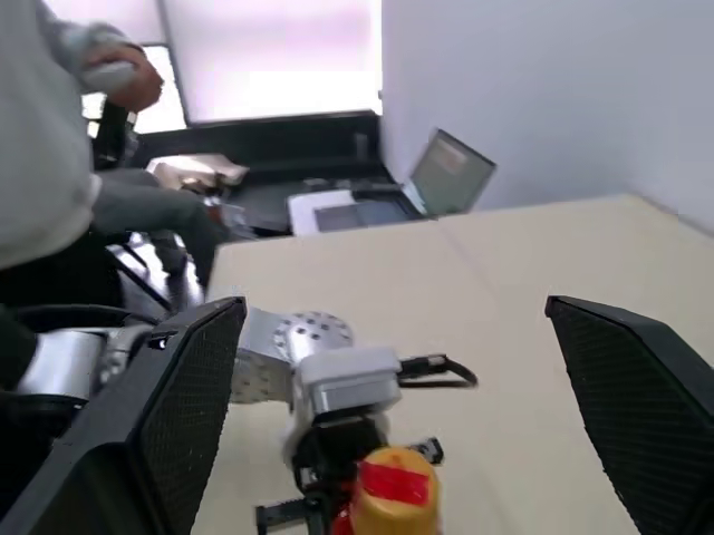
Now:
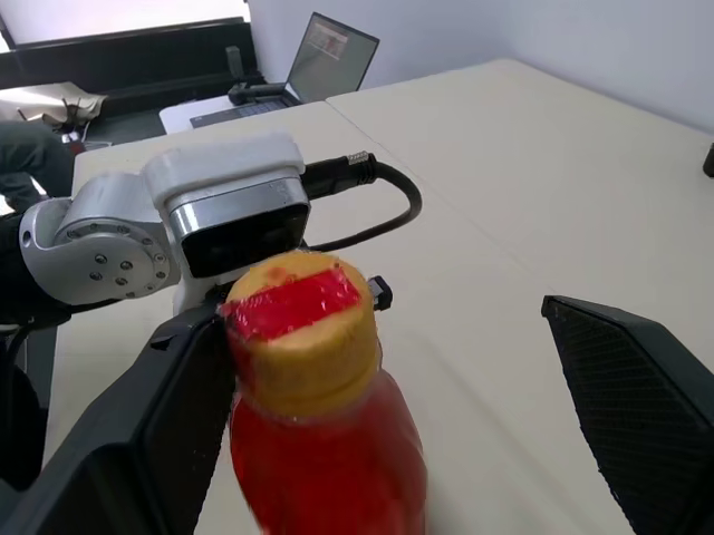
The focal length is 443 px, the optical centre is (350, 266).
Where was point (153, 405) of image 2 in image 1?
on the gripper
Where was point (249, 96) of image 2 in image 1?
[369, 193]
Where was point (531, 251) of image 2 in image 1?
hidden
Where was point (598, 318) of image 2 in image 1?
on the gripper
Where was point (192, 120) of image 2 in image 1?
[316, 212]
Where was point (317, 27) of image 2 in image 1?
[440, 143]
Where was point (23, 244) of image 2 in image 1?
hidden
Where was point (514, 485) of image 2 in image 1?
out of view
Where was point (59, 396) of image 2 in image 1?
hidden
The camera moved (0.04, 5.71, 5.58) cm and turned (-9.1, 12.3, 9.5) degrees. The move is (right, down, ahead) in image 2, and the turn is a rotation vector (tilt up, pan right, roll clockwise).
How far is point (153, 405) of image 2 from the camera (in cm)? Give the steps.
Same point in image 1: it moves with the camera, so can't triangulate
Estimated depth ≈ 6.1 cm
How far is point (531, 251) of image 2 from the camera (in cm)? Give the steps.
Same point in image 1: hidden, so can't triangulate
Estimated depth ≈ 40.9 cm
